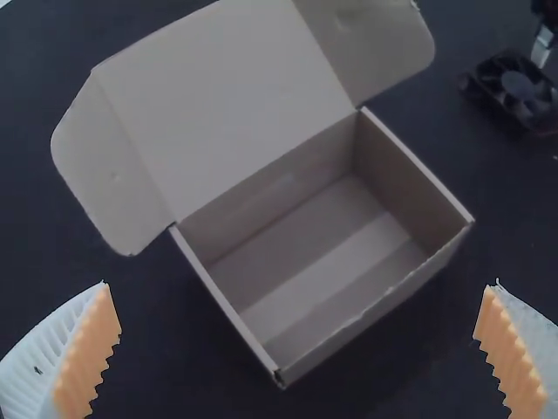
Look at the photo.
**How far off is the fan at pixel column 514, row 87 from pixel column 90, row 355?**
520 millimetres

**How far apart are pixel column 344, row 293 and pixel column 75, row 30 in real space, point to point?**
532 millimetres

**Between the fan at pixel column 514, row 87 and pixel column 90, row 355, which is at greater depth?**
the fan at pixel column 514, row 87

**How far do you reckon pixel column 357, row 81 is from pixel column 221, row 251?**
180 millimetres

**I need to know if pixel column 340, row 95 is closer than 500 millimetres to the camera. (Y/N)**
Y

**How far from the camera would you say pixel column 344, row 293 is?**
392 millimetres

